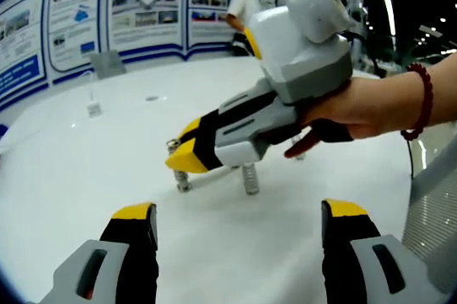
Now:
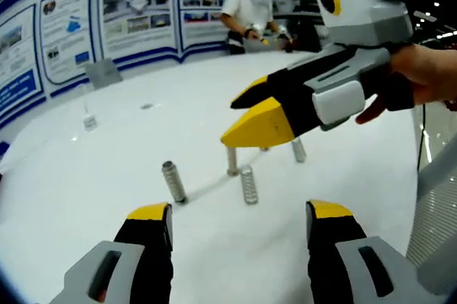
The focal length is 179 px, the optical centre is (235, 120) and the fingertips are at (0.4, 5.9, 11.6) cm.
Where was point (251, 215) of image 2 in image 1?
[252, 204]
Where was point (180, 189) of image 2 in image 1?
[183, 175]
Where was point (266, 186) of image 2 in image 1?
[267, 178]
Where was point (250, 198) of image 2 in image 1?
[251, 188]
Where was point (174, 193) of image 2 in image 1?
[178, 178]
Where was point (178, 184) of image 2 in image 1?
[182, 171]
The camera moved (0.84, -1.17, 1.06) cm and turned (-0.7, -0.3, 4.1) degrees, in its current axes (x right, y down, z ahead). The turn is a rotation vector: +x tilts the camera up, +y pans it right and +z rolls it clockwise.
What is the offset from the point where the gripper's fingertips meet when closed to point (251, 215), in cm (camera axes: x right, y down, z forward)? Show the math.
Match in image 1: (252, 204)
Lens distortion: too large to triangulate
Depth by eye ~ 17.0 cm
Right of the camera ~ 1.7 cm
Down from the camera ~ 10.0 cm
From the fingertips = (right, down, depth) - fingertips = (1.7, 10.0, 17.0) - (0.4, 5.9, 11.6) = (1.3, 4.1, 5.4) cm
If I closed now, would that point be between the fingertips? no
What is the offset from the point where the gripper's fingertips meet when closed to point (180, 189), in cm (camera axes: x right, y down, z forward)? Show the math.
Match in image 1: (183, 175)
Lens distortion: too large to triangulate
Depth by eye ~ 17.6 cm
Right of the camera ~ -6.0 cm
Down from the camera ~ 7.4 cm
From the fingertips = (right, down, depth) - fingertips = (-6.0, 7.4, 17.6) - (0.4, 5.9, 11.6) = (-6.4, 1.5, 6.0) cm
If I closed now, would that point be between the fingertips? no
